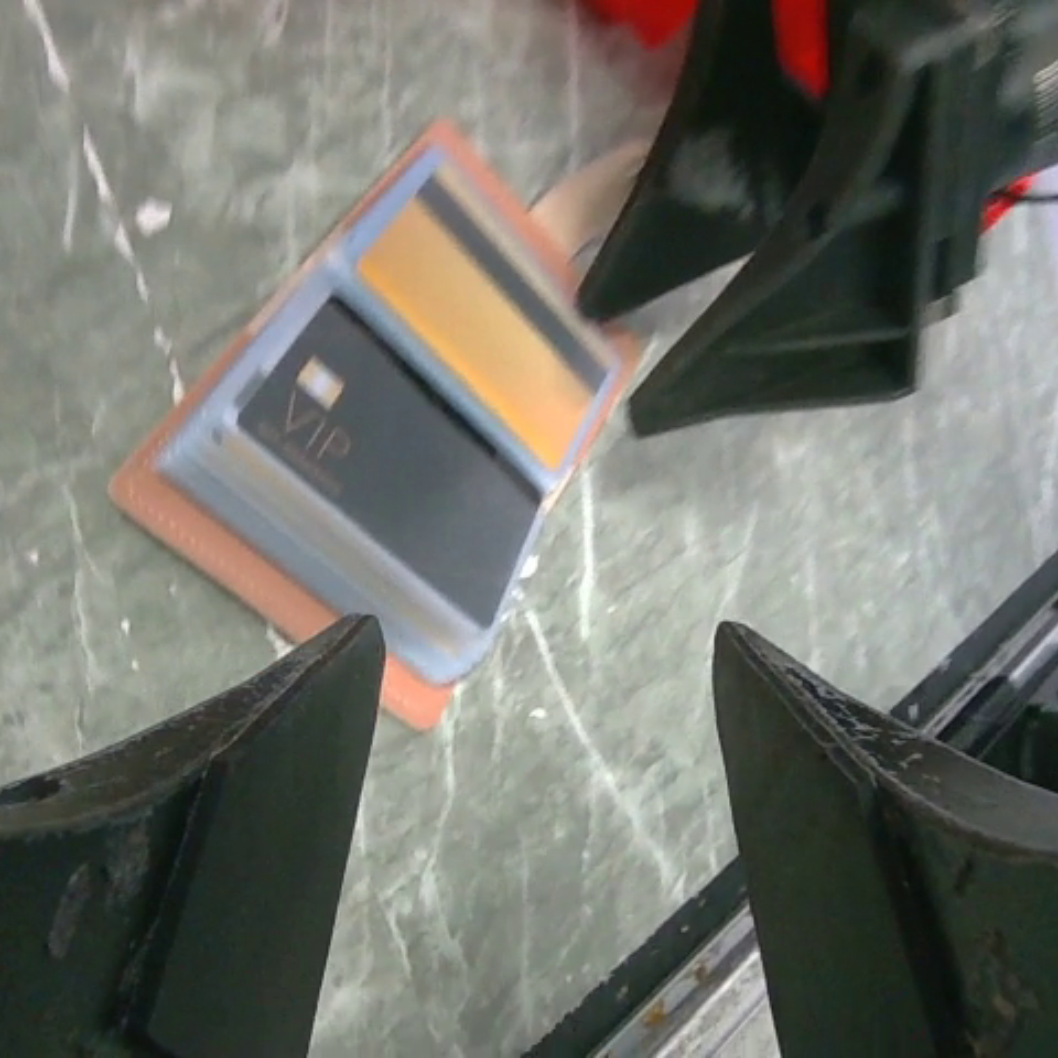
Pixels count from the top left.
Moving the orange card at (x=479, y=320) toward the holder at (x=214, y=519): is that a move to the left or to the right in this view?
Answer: Left.
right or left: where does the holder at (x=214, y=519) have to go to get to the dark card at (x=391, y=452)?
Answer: Right.
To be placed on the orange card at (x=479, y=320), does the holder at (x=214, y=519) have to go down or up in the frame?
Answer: Up.
